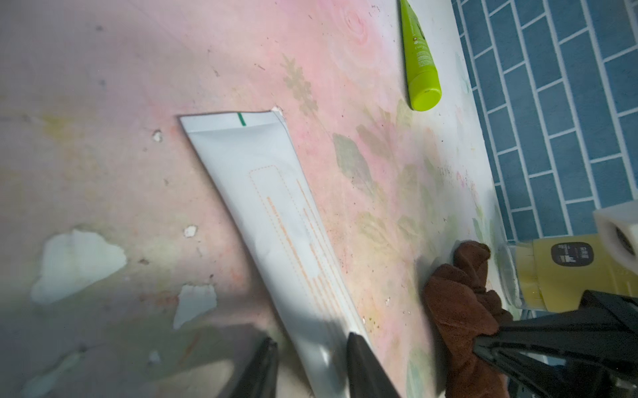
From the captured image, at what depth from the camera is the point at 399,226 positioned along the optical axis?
0.186 m

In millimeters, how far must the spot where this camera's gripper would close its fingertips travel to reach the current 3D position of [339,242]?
54

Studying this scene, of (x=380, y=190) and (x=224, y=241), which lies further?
(x=380, y=190)

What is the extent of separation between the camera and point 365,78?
191 millimetres

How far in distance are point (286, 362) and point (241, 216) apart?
64 mm

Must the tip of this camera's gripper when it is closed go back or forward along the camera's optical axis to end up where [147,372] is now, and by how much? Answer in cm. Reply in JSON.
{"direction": "back", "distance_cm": 2.4}

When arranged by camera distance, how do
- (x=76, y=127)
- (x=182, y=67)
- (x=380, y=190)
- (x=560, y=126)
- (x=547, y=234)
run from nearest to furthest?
(x=76, y=127)
(x=182, y=67)
(x=380, y=190)
(x=560, y=126)
(x=547, y=234)

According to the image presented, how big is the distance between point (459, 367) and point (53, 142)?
258 mm

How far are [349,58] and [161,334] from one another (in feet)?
0.663

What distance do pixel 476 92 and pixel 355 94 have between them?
0.555 m

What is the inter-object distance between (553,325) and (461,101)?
38.5 centimetres

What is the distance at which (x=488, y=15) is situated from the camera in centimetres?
51.5

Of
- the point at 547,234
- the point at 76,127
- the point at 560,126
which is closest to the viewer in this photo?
the point at 76,127

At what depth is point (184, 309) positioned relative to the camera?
8.0 centimetres

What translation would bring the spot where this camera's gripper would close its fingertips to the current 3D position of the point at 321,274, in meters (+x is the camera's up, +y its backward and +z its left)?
(0.022, -0.009, -0.004)

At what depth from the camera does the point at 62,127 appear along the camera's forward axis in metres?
0.068

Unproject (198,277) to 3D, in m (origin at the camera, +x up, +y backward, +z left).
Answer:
(-0.024, -0.084, 0.043)

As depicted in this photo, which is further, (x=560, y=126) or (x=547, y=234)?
(x=547, y=234)

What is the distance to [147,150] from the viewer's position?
0.081 meters

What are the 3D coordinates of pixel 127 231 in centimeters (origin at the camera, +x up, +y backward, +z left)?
(-0.6, -7.4, 6.1)

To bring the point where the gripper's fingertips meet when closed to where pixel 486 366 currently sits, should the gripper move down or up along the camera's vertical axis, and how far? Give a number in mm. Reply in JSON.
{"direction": "down", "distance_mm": 58}

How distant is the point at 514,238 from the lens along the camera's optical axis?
0.539 m

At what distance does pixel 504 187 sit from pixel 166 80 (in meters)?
0.685

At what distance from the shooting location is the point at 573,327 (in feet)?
0.469

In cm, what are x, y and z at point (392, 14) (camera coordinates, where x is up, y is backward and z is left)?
(21.1, -25.6, -9.1)

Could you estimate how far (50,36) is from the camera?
7.0 centimetres

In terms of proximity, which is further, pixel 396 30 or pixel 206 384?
pixel 396 30
